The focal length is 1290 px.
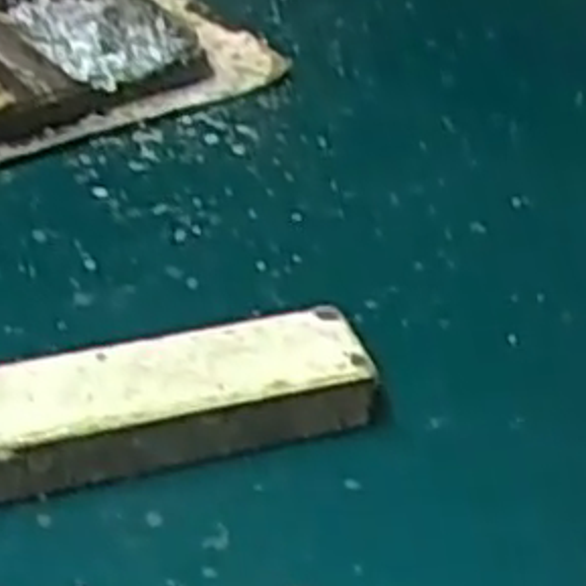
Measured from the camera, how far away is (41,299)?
1.119 feet

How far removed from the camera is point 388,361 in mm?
337

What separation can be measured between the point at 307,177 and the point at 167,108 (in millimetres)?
54

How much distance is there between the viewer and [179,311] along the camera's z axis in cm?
34.6

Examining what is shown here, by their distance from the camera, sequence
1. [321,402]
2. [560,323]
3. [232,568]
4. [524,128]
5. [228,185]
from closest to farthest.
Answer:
[232,568]
[321,402]
[560,323]
[228,185]
[524,128]

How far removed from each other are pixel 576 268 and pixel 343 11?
6.20 inches

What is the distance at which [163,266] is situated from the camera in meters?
0.360

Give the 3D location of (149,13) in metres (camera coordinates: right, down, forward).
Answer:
(-0.047, -0.091, 0.437)

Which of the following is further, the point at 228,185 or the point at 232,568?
the point at 228,185

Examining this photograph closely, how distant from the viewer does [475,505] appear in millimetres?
301

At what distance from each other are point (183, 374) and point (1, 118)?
5.01 inches

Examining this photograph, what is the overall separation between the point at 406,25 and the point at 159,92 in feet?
0.363

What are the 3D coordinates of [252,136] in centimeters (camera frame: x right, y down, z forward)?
(-1.3, -4.9, 41.6)

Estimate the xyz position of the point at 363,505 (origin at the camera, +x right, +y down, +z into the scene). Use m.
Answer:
(0.016, 0.049, 0.296)

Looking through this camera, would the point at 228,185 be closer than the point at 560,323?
No

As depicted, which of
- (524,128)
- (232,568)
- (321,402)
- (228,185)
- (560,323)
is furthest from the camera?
(524,128)

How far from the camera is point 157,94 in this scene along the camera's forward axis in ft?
1.381

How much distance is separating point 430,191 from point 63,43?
128 millimetres

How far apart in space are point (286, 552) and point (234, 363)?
0.048 metres

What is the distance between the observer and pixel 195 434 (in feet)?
0.963

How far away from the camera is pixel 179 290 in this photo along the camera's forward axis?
353mm

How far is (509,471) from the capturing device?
31.0cm
